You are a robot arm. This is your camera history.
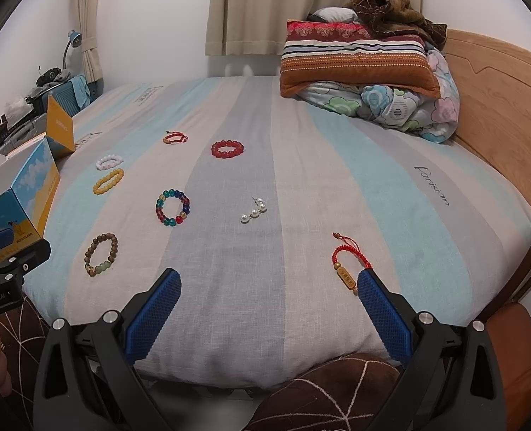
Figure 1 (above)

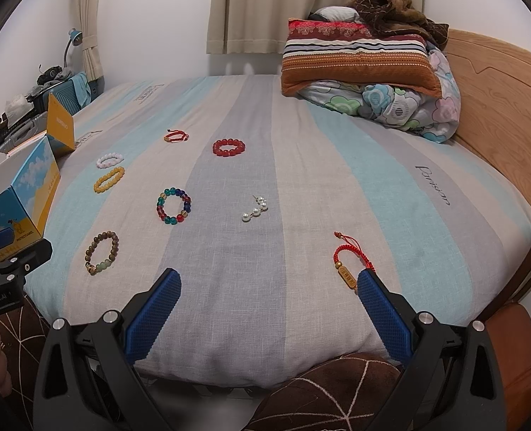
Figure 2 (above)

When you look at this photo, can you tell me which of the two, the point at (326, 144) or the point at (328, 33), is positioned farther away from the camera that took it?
The point at (328, 33)
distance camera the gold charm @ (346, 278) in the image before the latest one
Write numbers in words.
Twenty-three centimetres
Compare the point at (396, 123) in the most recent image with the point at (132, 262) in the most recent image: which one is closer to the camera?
The point at (132, 262) in the most recent image
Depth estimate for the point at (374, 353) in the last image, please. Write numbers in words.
Eighteen centimetres
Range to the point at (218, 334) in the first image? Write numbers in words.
Eighteen centimetres
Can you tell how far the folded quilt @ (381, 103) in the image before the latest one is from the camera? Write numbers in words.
Sixty-two centimetres
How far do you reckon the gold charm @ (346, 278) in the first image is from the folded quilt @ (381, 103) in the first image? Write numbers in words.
Sixty-nine centimetres
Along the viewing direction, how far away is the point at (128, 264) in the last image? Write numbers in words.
Twenty-two centimetres
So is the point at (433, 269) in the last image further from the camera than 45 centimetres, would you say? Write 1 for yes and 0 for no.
0
